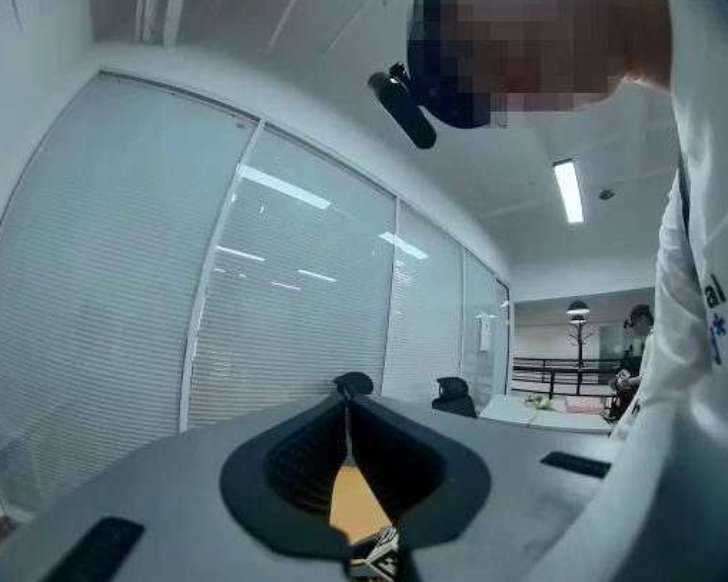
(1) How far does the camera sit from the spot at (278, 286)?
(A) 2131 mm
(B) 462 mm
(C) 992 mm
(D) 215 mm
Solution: (C)
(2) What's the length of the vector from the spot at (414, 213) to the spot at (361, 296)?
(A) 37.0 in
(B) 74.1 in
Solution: (A)
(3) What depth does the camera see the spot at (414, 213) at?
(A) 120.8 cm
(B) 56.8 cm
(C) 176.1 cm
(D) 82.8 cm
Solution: (C)
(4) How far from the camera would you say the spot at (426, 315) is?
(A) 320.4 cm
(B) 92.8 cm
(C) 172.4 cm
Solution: (C)
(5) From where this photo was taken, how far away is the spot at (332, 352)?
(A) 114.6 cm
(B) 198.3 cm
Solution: (A)
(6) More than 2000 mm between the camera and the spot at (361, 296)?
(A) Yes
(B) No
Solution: (B)
